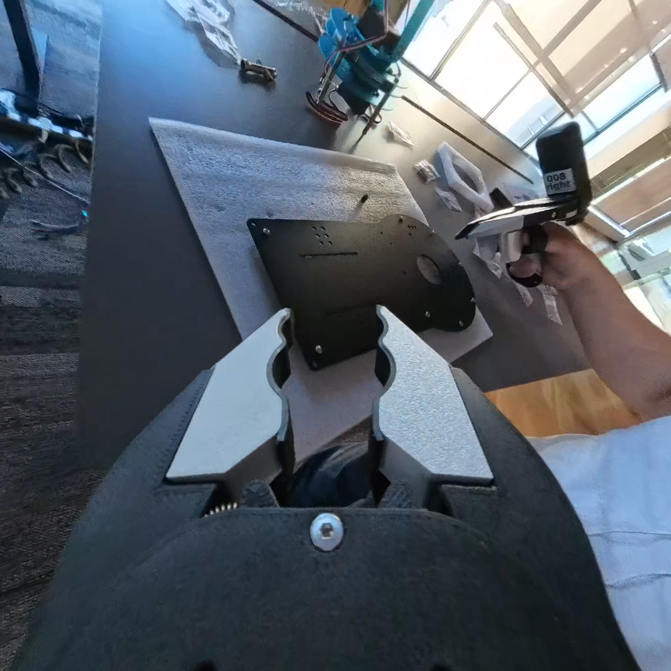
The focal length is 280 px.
Quick check: how far is the black plate at (363, 265) from the teal assembly at (348, 54)?
A) 26 centimeters
B) 14 centimeters
C) 89 centimeters
D) 48 centimeters
-> A
Quick check: how far is the grey foam sheet at (254, 174) from the dark table at (145, 91)?
A) 10 centimeters
B) 68 centimeters
C) 19 centimeters
D) 36 centimeters
-> A
Quick check: how far is the spot at (415, 76) from the spot at (266, 221)?
A) 74 centimeters
B) 556 centimeters
C) 284 centimeters
D) 145 centimeters
-> A
Quick check: how far is the spot at (27, 486) from the spot at (180, 381)?
A) 67 centimeters
B) 109 centimeters
C) 178 centimeters
-> B
